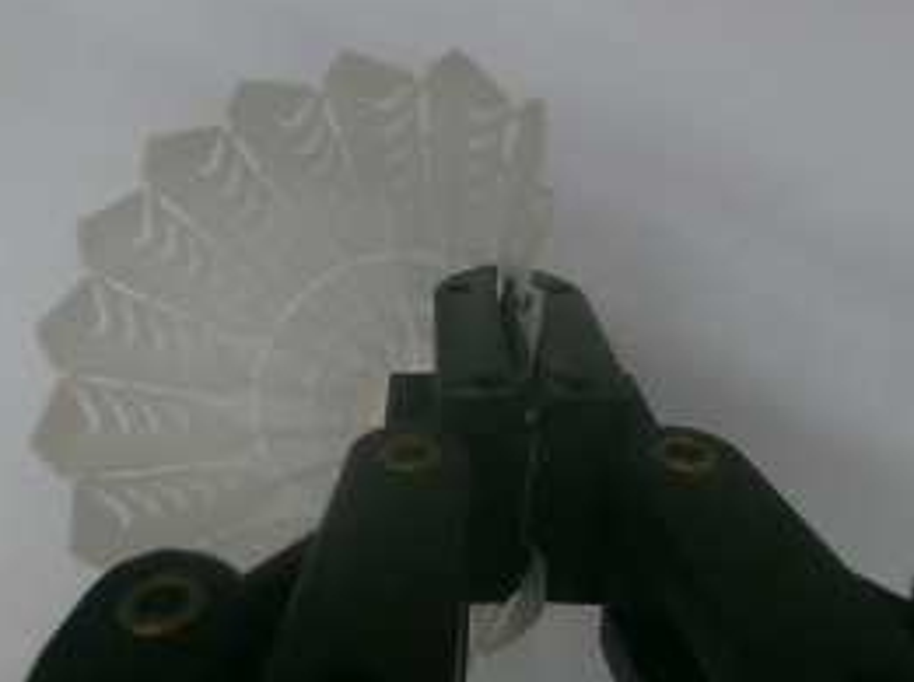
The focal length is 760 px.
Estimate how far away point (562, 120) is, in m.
0.181
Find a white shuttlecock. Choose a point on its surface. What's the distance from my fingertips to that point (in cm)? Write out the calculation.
Where the fingertips would meet: at (486, 337), depth ≈ 11.2 cm
White shuttlecock: at (281, 330), depth ≈ 16.5 cm
Forward = object depth - fingertip depth = 16.5 - 11.2 = 5.3 cm
Right of the fingertips ≈ -4.0 cm
Down from the fingertips ≈ 0.2 cm
Distance = sqrt(forward^2 + right^2 + down^2) = sqrt(5.3^2 + (-4.0)^2 + 0.2^2) = 6.6 cm
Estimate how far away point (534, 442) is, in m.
0.080
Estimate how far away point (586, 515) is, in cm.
7.8
